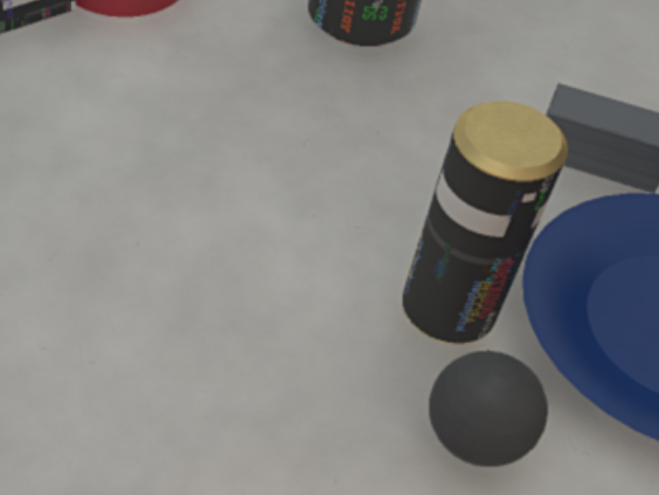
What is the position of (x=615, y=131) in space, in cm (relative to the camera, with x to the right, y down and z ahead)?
(17.1, -7.0, 67.6)

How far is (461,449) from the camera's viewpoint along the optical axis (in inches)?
20.48

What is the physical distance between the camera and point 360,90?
72.9 cm

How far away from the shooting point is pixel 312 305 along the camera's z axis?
23.64 inches

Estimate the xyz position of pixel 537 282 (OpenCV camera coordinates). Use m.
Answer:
(0.115, 0.020, 0.616)

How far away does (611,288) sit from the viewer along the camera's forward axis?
25.00 inches

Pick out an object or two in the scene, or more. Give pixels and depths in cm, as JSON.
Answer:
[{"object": "can", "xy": [482, 219], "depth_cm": 52.0}]

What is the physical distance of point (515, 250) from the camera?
541 mm

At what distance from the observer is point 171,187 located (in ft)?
2.117

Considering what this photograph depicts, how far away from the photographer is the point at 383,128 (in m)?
0.706

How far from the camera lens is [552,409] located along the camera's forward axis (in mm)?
577
